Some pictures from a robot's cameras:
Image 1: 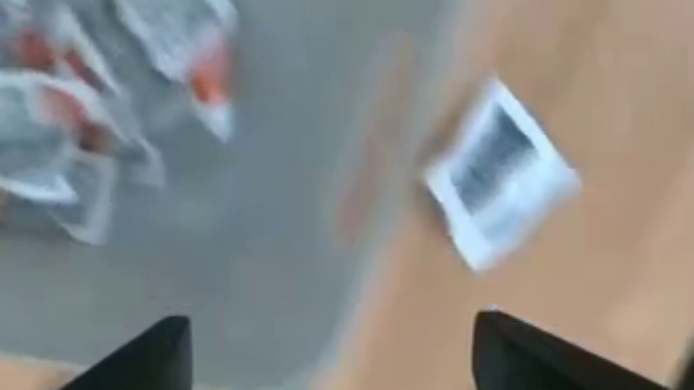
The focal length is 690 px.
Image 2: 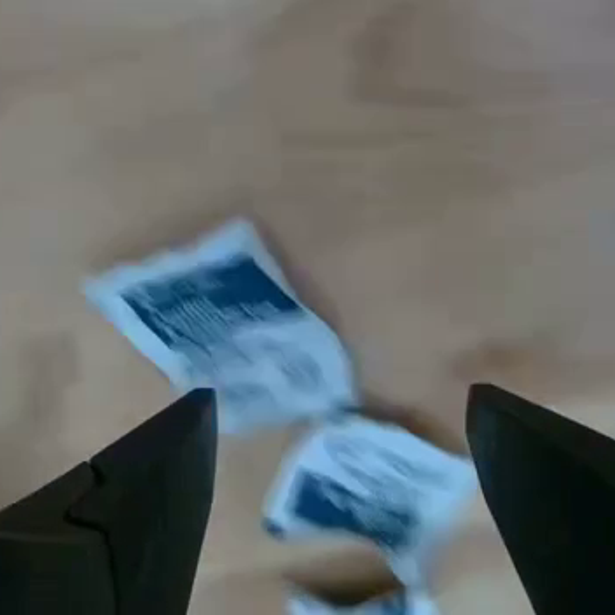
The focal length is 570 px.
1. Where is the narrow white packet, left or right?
left
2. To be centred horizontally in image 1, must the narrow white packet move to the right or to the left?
left
